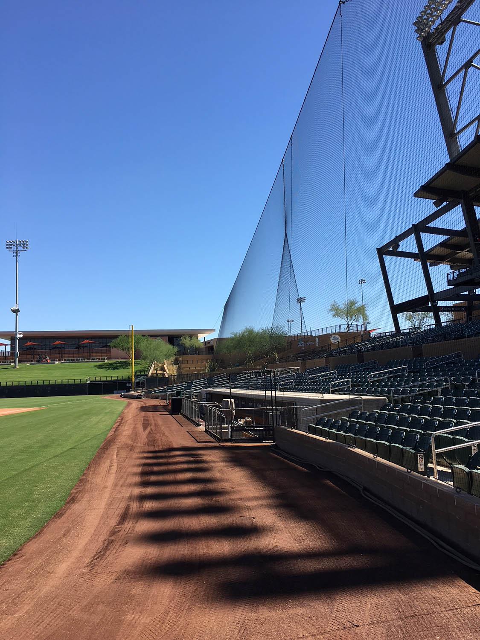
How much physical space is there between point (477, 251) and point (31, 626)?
27831 mm

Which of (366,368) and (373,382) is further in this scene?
(366,368)

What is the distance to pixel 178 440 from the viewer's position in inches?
667

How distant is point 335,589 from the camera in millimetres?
4496

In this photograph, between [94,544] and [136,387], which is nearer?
[94,544]

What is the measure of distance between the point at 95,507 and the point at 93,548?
84.8 inches

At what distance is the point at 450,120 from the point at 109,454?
83.9ft

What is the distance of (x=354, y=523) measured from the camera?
644cm

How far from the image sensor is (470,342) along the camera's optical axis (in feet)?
65.9

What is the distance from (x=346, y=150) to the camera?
29.6 meters

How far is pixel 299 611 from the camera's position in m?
4.12

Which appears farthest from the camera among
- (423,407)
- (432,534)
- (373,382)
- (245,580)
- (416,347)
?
(416,347)

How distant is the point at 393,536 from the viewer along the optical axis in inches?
232

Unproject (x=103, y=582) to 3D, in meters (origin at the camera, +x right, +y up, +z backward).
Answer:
(-1.53, -2.94, -5.02)

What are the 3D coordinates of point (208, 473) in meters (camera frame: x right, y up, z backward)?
(-0.73, -3.62, -10.59)

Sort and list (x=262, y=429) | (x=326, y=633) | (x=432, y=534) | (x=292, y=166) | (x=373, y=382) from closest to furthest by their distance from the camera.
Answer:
(x=326, y=633), (x=432, y=534), (x=262, y=429), (x=373, y=382), (x=292, y=166)

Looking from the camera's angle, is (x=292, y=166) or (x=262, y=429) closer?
(x=262, y=429)

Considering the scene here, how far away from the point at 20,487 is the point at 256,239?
41500mm

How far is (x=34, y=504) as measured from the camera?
825 cm

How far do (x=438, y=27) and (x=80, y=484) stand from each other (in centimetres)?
2949

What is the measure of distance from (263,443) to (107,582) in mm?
10585

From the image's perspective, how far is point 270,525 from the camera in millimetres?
6598

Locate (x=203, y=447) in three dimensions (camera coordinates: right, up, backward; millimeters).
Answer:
(-1217, -4237, -14883)
